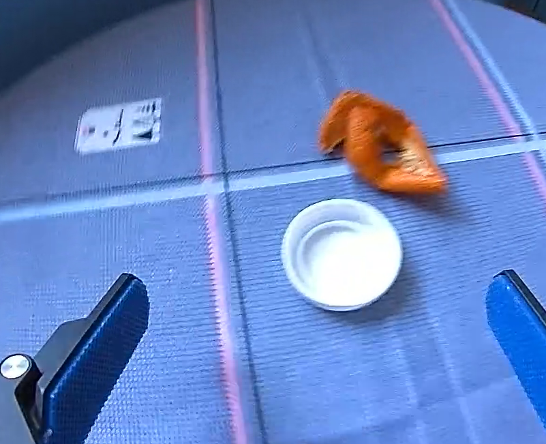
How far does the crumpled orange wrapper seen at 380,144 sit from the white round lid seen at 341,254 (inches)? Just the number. 1.9
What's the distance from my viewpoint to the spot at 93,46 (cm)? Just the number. 21.7
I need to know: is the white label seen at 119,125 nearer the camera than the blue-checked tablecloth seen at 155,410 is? no
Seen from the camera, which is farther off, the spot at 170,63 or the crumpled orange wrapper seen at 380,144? spot at 170,63
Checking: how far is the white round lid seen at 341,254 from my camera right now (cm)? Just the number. 15.2
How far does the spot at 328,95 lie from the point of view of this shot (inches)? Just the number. 7.6
